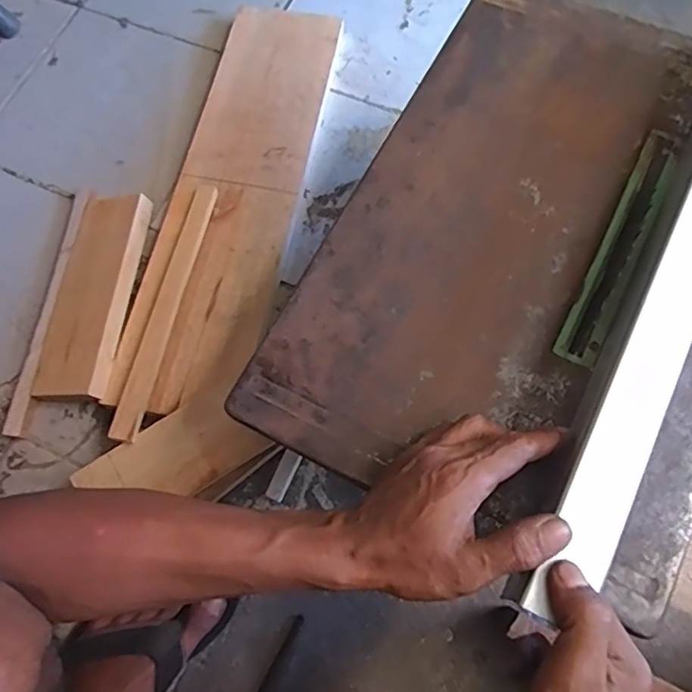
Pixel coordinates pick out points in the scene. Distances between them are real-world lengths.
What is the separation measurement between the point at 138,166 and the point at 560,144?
564 millimetres

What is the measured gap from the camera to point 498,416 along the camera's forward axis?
423mm

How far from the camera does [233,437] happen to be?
605 millimetres

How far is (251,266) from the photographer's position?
0.702 metres

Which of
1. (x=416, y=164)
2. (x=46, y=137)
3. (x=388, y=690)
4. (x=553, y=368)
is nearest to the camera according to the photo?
(x=553, y=368)

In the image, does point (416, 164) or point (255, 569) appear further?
point (416, 164)

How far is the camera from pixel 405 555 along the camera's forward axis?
1.091ft

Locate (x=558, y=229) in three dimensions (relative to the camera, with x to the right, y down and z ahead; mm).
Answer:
(174, -95, 472)

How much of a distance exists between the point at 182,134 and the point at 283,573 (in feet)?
2.126

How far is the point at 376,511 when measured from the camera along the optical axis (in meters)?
0.356

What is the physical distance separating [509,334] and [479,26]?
31.2 centimetres

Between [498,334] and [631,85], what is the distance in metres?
0.275

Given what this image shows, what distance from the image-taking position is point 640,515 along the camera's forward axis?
394mm

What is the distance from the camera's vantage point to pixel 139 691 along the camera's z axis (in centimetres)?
53.2

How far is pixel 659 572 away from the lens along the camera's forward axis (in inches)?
14.92

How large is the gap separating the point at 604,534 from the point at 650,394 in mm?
91

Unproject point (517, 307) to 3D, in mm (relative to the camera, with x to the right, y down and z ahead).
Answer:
(135, -31, 453)

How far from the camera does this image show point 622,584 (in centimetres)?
37.9

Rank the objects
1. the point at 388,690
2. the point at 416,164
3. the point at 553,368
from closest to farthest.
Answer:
the point at 553,368 < the point at 416,164 < the point at 388,690

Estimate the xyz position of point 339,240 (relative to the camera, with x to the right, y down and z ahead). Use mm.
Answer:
(-5, -88, 482)

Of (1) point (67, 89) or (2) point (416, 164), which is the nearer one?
(2) point (416, 164)

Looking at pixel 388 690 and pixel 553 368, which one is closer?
pixel 553 368

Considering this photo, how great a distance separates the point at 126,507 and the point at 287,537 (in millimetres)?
103
